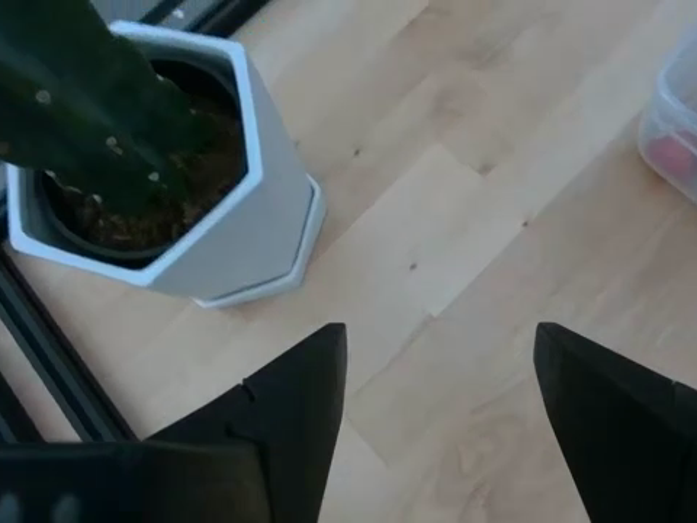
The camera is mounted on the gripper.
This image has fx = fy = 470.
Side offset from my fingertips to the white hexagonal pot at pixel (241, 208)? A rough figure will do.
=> 0.09 metres left
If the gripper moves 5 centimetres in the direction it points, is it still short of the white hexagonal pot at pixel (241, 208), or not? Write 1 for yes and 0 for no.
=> 1
